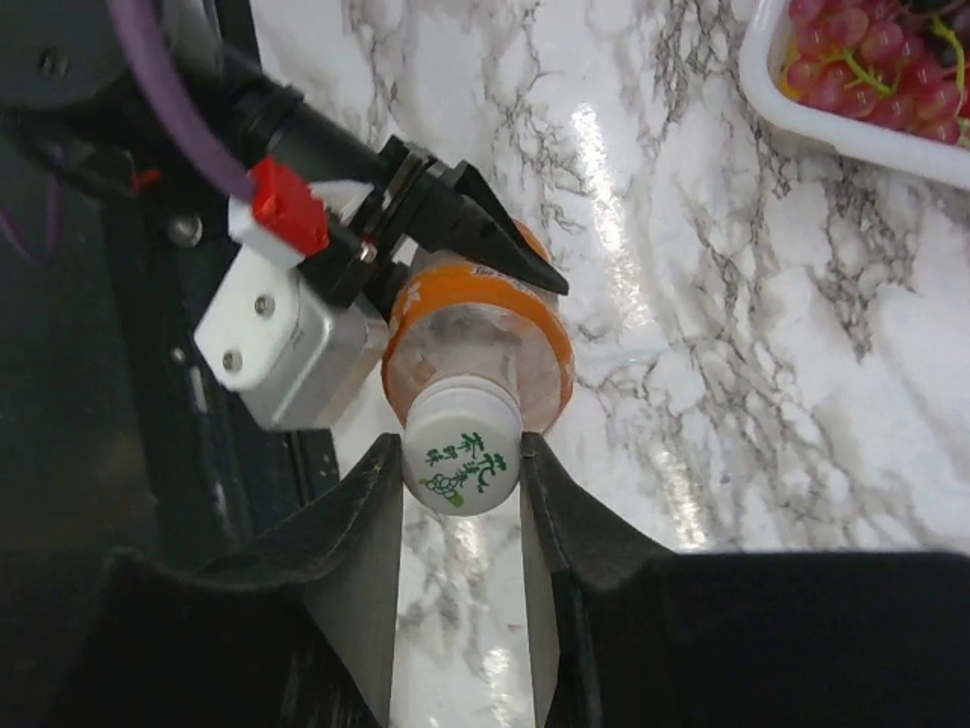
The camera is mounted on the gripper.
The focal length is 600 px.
[request] How far the fingers are from the white cap (mm)? Return JSON.
[reply] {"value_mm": 19}
